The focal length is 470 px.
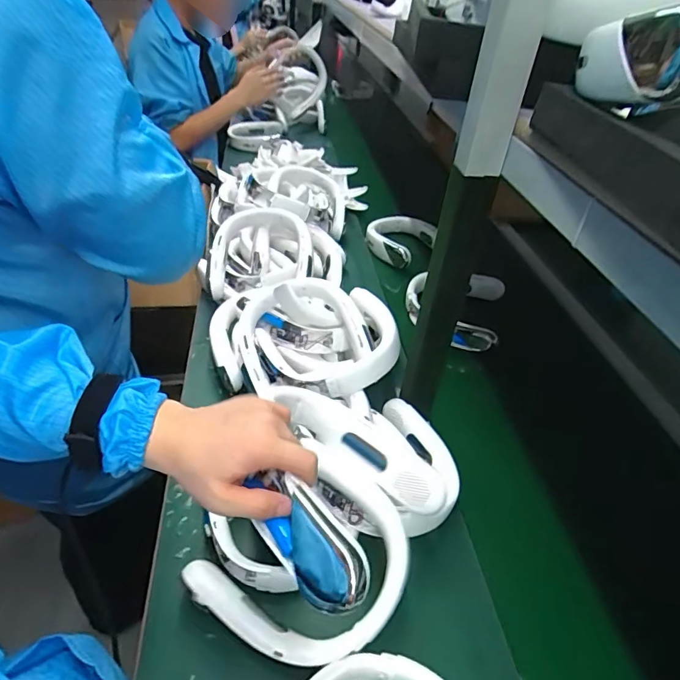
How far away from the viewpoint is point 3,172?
38.1 cm

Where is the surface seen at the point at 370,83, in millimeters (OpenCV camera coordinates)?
(172, -1425, 2629)

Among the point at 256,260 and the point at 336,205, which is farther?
the point at 336,205

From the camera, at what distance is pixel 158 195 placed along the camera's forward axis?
461 millimetres

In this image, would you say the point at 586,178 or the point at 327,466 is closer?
the point at 586,178

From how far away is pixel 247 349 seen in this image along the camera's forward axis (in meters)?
0.702

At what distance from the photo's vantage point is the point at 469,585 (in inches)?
21.04

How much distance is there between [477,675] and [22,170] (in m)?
0.636

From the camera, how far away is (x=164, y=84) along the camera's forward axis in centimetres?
138.5

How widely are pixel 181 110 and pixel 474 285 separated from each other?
1.058m

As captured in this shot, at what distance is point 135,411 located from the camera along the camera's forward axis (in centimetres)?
34.5

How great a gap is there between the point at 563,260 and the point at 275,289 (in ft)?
3.507

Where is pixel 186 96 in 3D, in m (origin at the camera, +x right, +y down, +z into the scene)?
(-0.466, -0.742, 1.441)

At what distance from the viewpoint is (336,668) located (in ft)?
1.474

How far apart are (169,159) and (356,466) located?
1.256 ft

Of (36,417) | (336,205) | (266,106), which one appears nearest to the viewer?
(36,417)

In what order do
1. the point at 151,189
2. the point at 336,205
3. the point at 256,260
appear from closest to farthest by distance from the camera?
the point at 151,189 < the point at 256,260 < the point at 336,205

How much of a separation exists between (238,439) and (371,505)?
221 millimetres

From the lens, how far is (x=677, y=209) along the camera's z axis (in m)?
0.272

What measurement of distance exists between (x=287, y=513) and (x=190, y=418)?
10.2cm

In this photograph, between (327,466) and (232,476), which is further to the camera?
(327,466)

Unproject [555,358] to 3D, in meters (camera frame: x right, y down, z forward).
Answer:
(0.444, 0.038, 0.974)

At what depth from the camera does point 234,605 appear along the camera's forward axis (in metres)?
0.488
